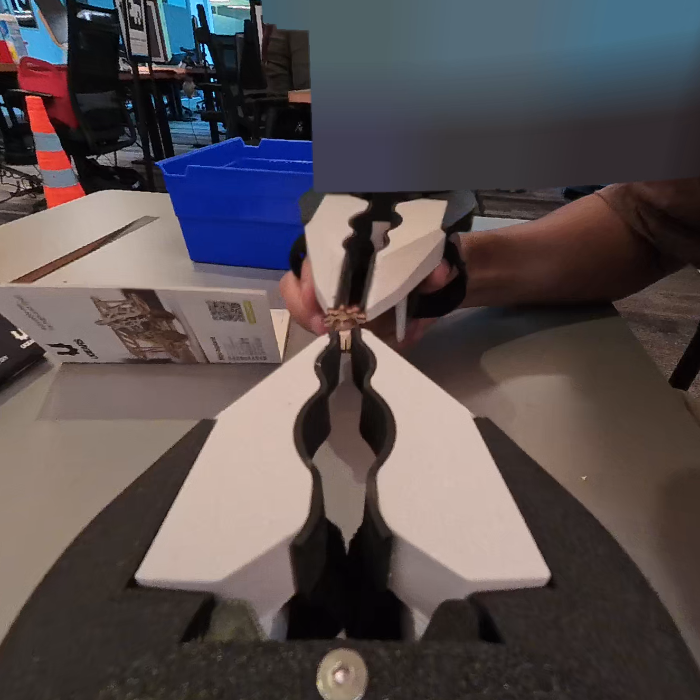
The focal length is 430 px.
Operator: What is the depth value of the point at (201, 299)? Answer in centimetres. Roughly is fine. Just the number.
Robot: 25
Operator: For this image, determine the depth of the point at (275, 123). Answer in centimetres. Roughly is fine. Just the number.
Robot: 202
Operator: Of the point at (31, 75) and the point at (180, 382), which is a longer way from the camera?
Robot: point at (31, 75)
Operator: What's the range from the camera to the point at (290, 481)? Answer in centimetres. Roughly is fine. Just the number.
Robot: 8
